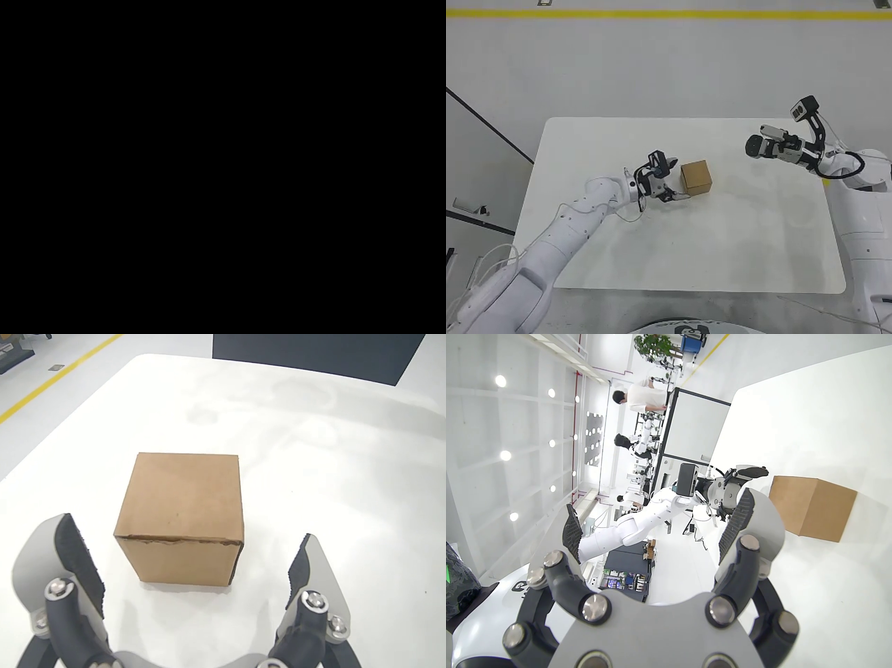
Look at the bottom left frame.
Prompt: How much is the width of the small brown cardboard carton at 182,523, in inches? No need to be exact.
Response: The small brown cardboard carton at 182,523: about 3 inches.

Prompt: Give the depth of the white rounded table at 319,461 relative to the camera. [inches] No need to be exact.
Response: It's roughly 11 inches from the lens.

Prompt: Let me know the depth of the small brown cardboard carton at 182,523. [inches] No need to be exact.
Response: Approximately 6 inches.

